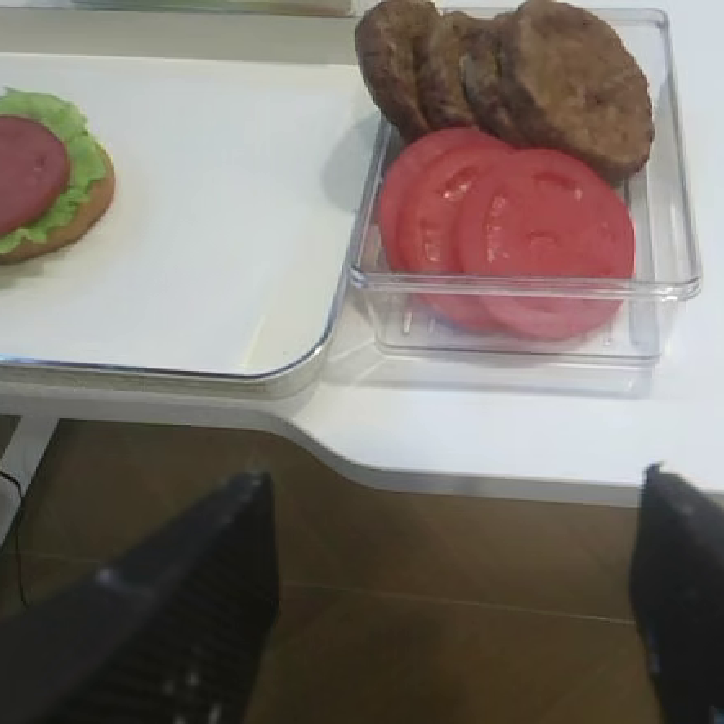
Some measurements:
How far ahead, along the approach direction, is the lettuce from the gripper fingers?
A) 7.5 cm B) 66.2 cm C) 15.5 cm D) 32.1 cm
D) 32.1 cm
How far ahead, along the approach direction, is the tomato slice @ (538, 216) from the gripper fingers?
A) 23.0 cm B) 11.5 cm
A) 23.0 cm
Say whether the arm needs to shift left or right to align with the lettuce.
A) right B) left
B) left
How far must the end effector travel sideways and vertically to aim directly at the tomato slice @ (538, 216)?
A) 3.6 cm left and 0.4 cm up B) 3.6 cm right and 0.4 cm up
B) 3.6 cm right and 0.4 cm up
